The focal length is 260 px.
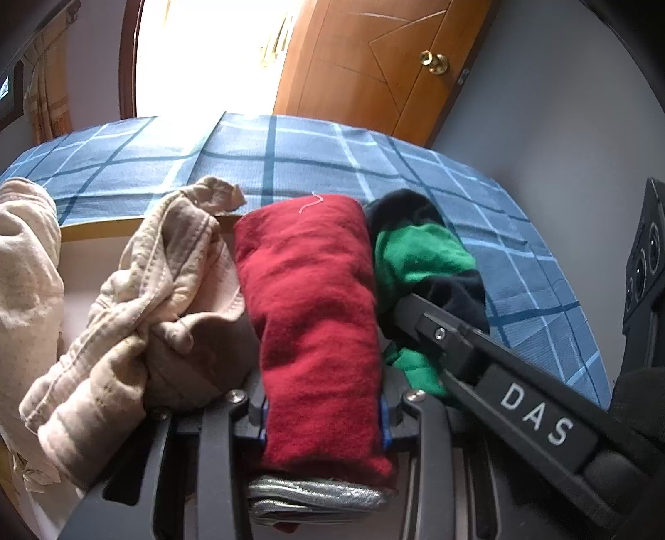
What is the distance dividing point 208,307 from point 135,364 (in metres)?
0.04

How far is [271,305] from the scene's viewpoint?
0.300 feet

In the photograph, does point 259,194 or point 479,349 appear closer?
point 479,349

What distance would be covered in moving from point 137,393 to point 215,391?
0.097 ft

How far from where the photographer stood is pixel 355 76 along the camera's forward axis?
0.73 m

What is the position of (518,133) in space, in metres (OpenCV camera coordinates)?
(0.480, -0.374, 0.430)

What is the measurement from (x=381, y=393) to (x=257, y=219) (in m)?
0.10

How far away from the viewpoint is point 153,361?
71mm

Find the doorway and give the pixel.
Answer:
(207, 58)

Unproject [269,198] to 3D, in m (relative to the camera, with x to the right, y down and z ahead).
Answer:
(-0.057, -0.083, 0.241)

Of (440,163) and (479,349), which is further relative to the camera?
(440,163)

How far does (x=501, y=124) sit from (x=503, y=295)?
0.54 m

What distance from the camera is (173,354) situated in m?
0.07

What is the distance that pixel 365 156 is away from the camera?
0.36 metres

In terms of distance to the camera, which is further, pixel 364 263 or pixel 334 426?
pixel 364 263

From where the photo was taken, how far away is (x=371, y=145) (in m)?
0.39

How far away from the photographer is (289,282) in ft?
0.31

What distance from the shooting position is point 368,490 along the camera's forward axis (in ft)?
0.20
